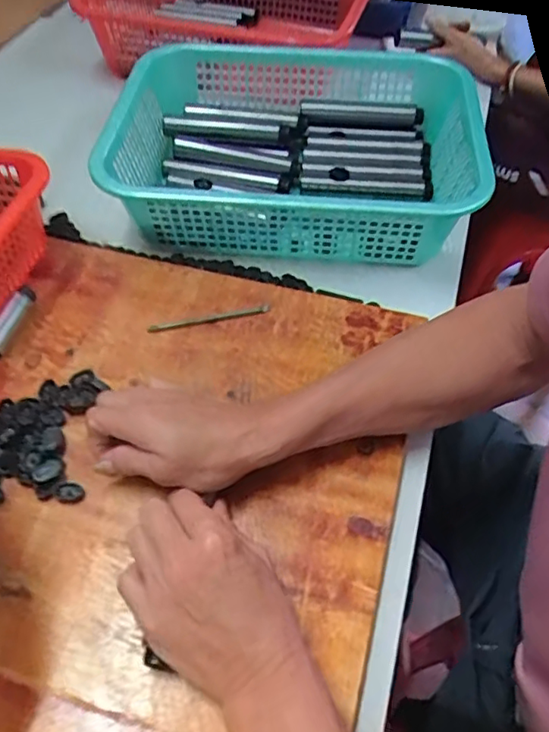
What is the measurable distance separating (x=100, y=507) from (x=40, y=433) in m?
0.088

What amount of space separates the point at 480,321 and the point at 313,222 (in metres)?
0.211

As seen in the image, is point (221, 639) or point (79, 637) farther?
point (79, 637)

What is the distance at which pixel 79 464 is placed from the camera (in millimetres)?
469

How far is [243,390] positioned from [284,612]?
8.20 inches

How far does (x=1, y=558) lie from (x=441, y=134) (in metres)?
0.624

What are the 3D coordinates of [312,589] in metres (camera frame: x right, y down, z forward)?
(0.026, 0.157, 0.414)

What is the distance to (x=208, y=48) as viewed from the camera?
74.6cm

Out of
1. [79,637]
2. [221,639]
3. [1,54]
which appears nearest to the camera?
[221,639]

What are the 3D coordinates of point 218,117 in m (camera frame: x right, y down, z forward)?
(-0.070, -0.313, 0.739)

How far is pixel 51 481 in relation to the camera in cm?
45.4

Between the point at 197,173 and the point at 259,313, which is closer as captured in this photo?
the point at 259,313

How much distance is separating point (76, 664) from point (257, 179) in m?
0.516

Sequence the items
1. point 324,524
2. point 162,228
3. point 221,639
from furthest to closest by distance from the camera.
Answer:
point 162,228
point 324,524
point 221,639

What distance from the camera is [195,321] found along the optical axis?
0.566 m

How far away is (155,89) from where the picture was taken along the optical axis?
0.689m

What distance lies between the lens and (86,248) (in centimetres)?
61.7

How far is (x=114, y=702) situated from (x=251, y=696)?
0.103m

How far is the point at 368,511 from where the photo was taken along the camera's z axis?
44.8 cm

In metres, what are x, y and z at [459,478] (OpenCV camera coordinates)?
(0.208, 0.127, 0.662)

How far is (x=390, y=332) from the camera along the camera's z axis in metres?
0.555

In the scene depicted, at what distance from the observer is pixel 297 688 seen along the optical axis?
0.330 metres

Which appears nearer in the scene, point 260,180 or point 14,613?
point 14,613
